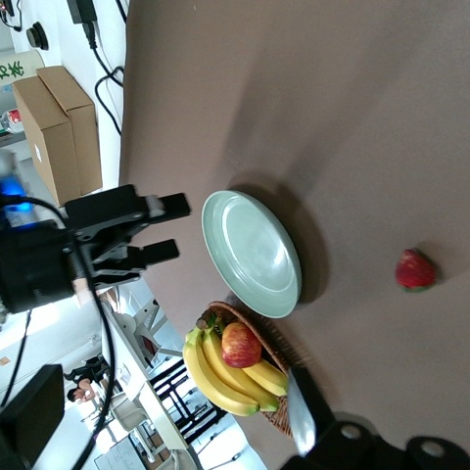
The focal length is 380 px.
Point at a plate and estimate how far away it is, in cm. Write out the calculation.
Location: (251, 247)
Endpoints: (217, 192), (289, 312)
Apparent size = √((289 - 217)² + (312 - 192)²) = 140 px
True size ≈ 18.7 cm
Distance from the camera = focal length × true size / apparent size = 380 × 18.7 / 140 = 50.8 cm
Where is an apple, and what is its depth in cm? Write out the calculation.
Location: (242, 348)
Endpoints: (241, 322), (241, 367)
Apparent size = 367 - 322 = 45 px
True size ≈ 7.2 cm
Distance from the camera = focal length × true size / apparent size = 380 × 7.2 / 45 = 60.8 cm
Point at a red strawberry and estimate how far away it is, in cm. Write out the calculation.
Location: (415, 271)
Endpoints: (403, 287), (427, 257)
Apparent size = √((427 - 403)² + (287 - 257)²) = 38 px
True size ≈ 3.4 cm
Distance from the camera = focal length × true size / apparent size = 380 × 3.4 / 38 = 34.0 cm
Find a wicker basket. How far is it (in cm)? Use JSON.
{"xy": [278, 352], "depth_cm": 60.1}
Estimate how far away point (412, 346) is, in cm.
38.4
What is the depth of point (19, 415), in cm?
11.3
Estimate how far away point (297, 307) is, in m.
0.52
